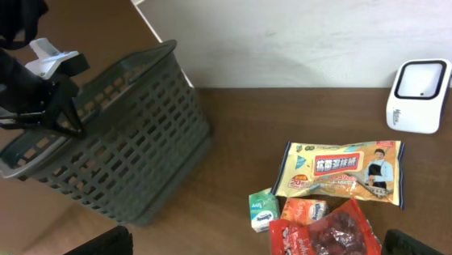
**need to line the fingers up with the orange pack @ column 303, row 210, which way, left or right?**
right

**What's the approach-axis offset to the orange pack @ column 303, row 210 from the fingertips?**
29.1cm

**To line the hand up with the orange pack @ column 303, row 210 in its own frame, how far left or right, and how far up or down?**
right: 8.0cm; down: 21.7cm

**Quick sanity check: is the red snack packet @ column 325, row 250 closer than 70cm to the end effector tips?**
yep

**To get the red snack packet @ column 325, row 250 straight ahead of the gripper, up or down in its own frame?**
down

